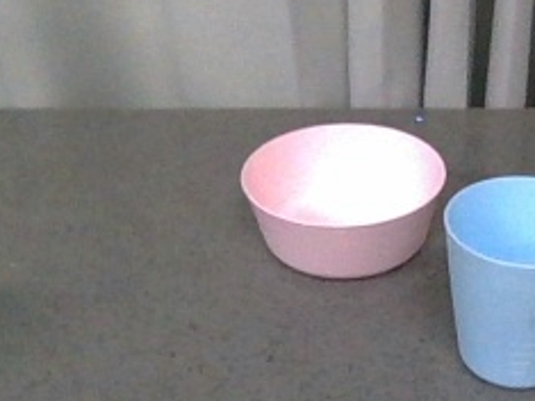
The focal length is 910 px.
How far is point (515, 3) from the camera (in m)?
0.666
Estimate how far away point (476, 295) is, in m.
0.415
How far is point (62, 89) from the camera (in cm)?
73.2
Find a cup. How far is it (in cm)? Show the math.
Pixel: (524, 235)
Opposite edges: (528, 176), (528, 386)
Apparent size = 386 − 176 = 210 px
Real size ≈ 10.4 cm
Distance from the camera = focal length × real size ÷ apparent size = 910 × 10.4 ÷ 210 = 45.1 cm
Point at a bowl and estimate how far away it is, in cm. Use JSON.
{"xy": [342, 194], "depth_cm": 59.2}
